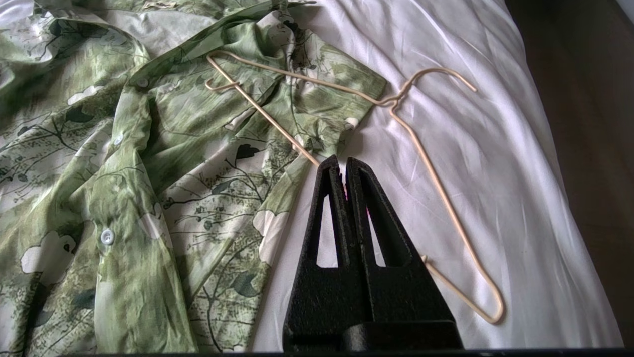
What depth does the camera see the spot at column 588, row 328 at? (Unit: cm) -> approx. 24.7 cm
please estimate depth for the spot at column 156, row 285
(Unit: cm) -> approx. 24.7 cm
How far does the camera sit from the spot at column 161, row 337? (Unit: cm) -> approx. 23.1 cm
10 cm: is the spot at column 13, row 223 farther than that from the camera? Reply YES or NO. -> YES
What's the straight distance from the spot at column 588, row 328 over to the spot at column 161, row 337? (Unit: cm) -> approx. 32.8 cm
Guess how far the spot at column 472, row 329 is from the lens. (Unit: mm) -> approx. 236 mm
